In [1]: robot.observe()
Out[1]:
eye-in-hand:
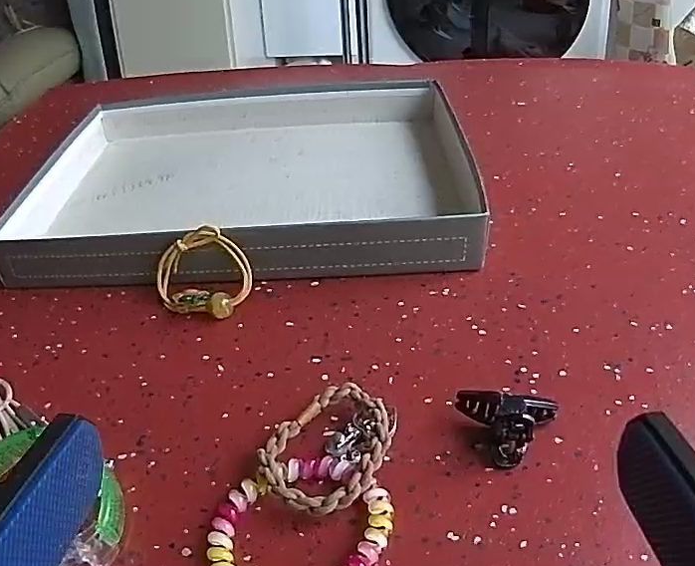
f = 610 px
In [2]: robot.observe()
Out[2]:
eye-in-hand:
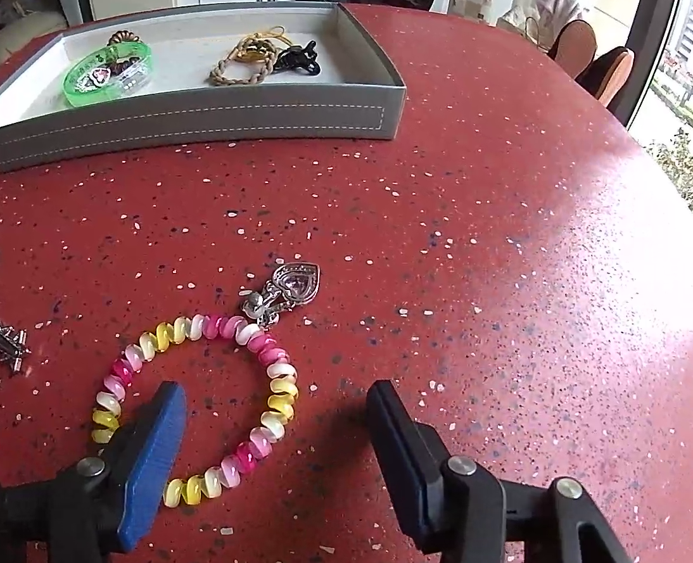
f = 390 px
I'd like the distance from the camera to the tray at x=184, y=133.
192 millimeters
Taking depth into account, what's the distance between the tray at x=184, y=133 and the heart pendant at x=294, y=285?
118 millimeters
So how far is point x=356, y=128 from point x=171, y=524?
208 millimeters
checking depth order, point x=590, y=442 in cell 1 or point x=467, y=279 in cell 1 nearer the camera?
Point x=590, y=442 in cell 1
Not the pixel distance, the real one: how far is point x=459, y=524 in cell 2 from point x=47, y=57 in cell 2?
433 millimeters
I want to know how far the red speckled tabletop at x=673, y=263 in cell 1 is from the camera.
326 millimeters
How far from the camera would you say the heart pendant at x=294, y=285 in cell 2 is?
147 millimeters
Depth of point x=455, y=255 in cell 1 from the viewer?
324 millimeters
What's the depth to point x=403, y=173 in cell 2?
206 millimeters
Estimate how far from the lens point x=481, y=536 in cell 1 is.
208 millimeters
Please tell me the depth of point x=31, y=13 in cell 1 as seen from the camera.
1235 millimeters
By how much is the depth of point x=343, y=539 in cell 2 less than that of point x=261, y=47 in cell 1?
1329 millimeters
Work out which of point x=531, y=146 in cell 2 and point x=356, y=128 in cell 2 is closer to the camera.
Point x=356, y=128 in cell 2
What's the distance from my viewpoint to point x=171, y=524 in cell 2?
93 millimeters
